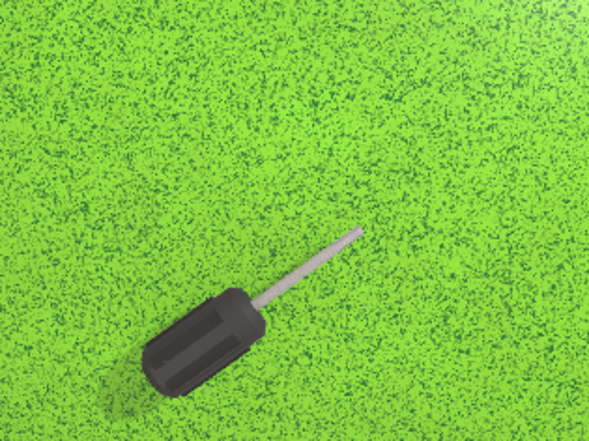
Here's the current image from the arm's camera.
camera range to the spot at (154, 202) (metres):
0.22
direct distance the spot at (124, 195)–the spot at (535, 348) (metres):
0.16
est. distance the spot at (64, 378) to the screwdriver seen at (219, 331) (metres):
0.07
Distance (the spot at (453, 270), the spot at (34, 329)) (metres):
0.16
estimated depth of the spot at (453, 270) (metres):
0.24
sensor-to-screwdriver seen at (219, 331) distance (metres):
0.21
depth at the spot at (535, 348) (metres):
0.25
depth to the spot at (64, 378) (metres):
0.23
